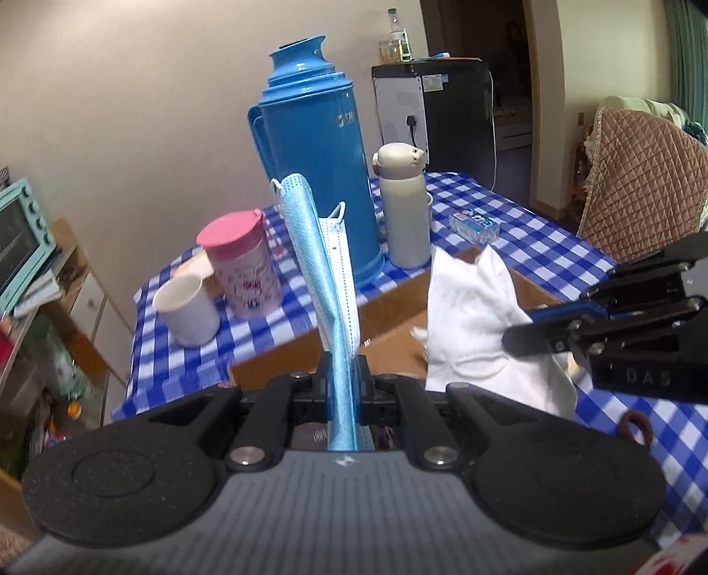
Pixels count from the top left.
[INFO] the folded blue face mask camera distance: 15.5 centimetres
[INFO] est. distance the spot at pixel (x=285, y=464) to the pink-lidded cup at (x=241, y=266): 39.0 centimetres
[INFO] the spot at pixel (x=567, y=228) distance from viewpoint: 180.2 centimetres
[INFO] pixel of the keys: not visible
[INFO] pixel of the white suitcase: not found
